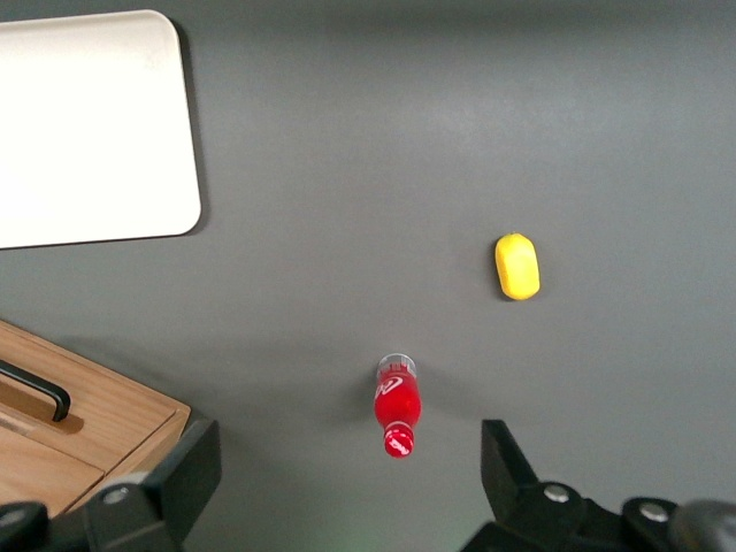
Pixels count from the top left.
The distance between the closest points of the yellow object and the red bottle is 14.5 centimetres.
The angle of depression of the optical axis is 81 deg.
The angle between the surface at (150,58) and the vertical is 89 deg.
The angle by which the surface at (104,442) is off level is 89 deg.
